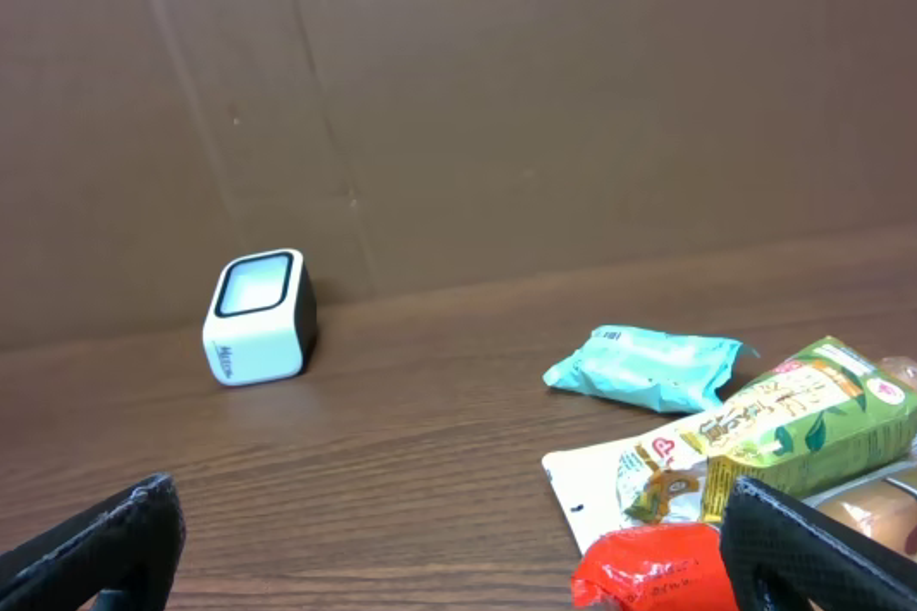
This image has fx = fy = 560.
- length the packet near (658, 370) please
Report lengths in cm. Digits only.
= 11.3
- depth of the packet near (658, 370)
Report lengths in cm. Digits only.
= 38.7
